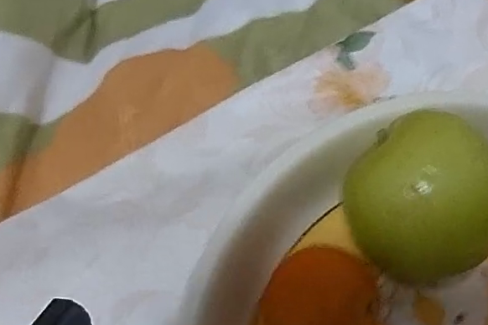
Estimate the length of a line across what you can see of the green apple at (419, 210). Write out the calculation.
Real size ~ 5.2 cm
Endpoints: (375, 263), (482, 136)
Apparent size = sqrt((482 - 375)**2 + (263 - 136)**2) = 166 px
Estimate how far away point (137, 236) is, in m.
0.189
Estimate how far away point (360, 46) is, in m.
0.235
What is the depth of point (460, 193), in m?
0.149
